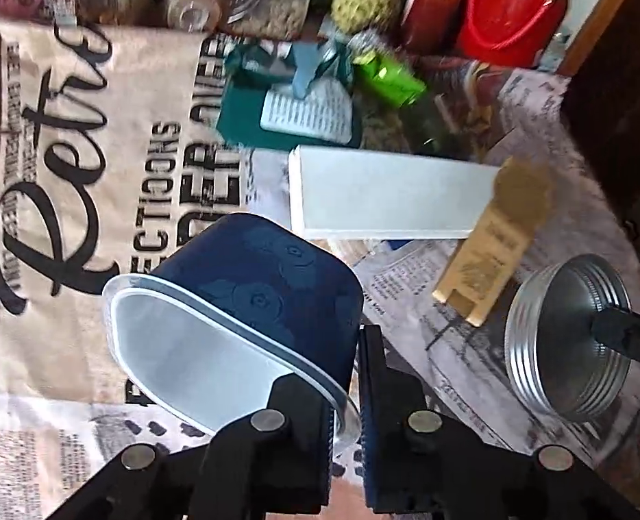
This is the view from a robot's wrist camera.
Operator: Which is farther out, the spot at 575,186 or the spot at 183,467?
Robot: The spot at 575,186
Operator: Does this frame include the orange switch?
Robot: No
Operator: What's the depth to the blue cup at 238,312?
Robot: 9.0 centimeters
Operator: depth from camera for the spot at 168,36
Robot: 32.0 centimeters
